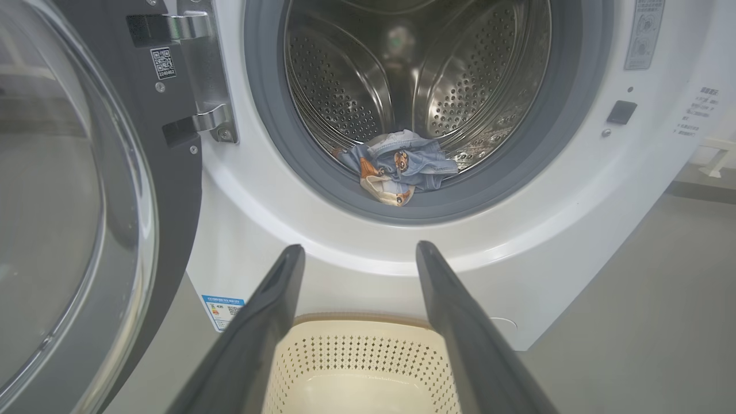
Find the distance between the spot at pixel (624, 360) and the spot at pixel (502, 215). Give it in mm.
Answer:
447 mm.
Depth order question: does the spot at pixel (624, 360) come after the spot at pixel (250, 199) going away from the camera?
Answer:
Yes.
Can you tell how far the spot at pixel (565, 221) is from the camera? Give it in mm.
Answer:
313 mm.
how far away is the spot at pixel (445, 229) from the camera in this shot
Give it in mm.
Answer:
341 mm.
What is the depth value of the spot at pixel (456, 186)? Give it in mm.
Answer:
334 mm.
